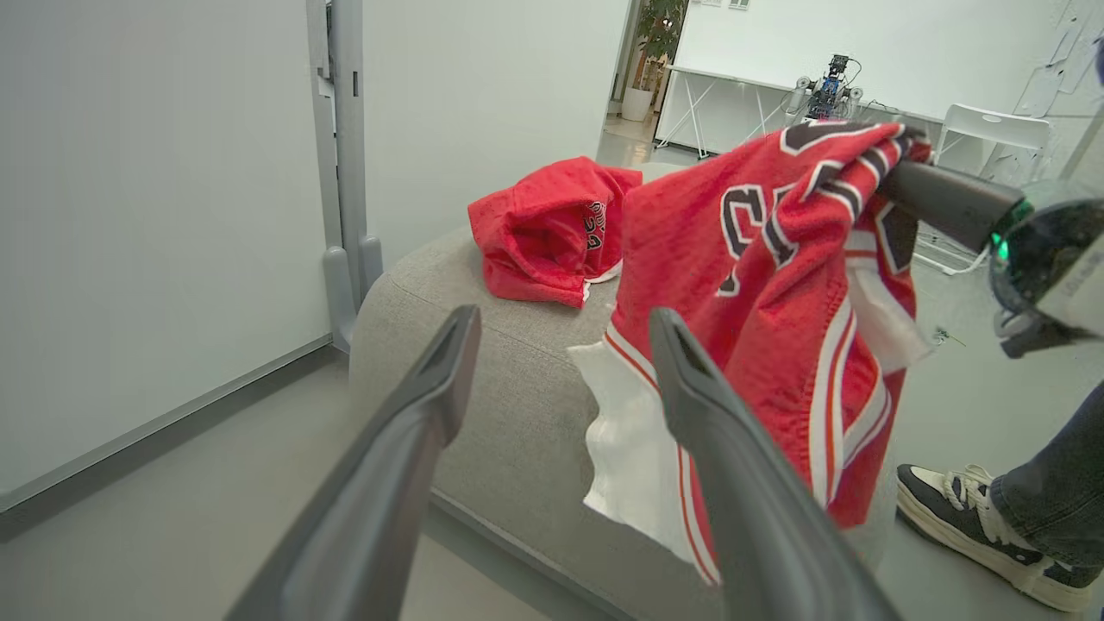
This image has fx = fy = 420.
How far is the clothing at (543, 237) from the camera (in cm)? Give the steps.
Real size: about 13.5 cm
Edges: (528, 300), (563, 162)
Size in pixels = sqrt((563 - 528)^2 + (300 - 162)^2) = 142 px
Distance from the camera = focal length * real size / size in pixels = 420 * 13.5 / 142 = 39.9 cm
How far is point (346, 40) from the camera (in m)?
0.576
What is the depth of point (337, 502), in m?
0.059
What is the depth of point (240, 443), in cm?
59.5
